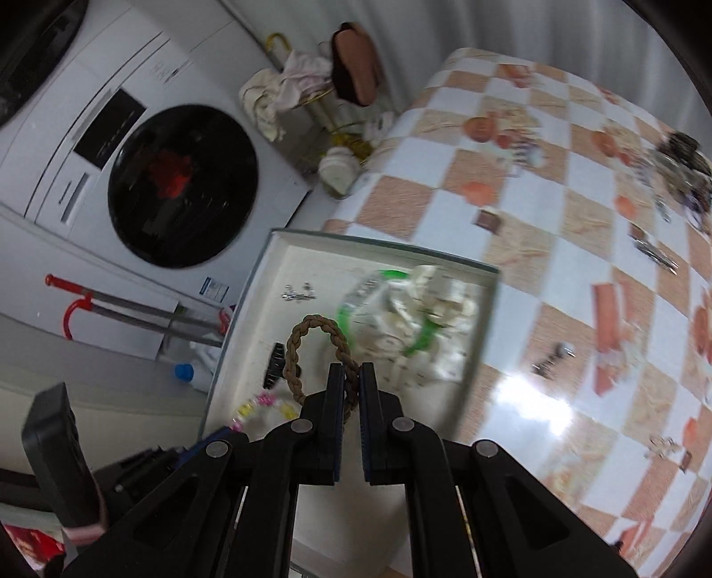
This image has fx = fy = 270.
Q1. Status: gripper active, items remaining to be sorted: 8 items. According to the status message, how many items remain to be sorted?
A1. The status message reports that 8 items remain to be sorted.

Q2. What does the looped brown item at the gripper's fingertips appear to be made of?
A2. It appears to be made of braided cord or fabric.

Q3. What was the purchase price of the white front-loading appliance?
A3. The photo cannot show its price.

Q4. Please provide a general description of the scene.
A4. A black gripper is positioned above a pale tray with a dark rim that contains several small accessories. The tray rests beside a surface with a checkered pattern on which further small items are scattered. A white front-loading appliance with a round dark door stands in the background.

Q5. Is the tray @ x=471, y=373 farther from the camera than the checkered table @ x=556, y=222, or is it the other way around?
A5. the checkered table

